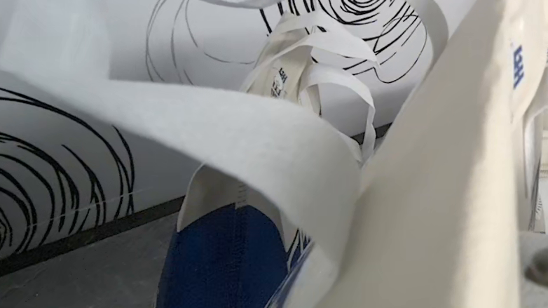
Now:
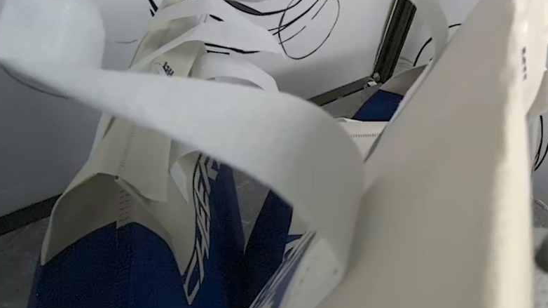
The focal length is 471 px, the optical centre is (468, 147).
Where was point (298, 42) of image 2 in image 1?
[390, 66]
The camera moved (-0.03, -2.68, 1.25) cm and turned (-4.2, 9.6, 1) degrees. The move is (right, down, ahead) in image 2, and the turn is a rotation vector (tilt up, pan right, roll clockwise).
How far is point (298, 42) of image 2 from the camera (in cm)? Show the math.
Same point in image 1: (390, 66)
Lens distortion: small, but non-square pixels can throw off triangulation
Depth by eye ~ 73.5 cm
